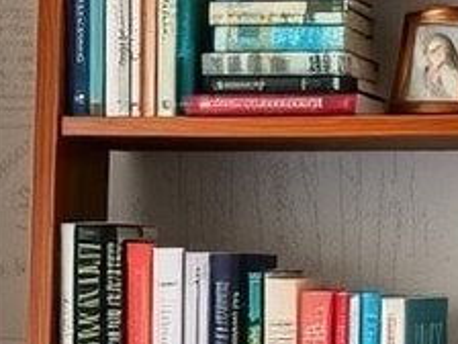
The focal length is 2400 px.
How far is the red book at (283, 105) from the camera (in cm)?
297.5
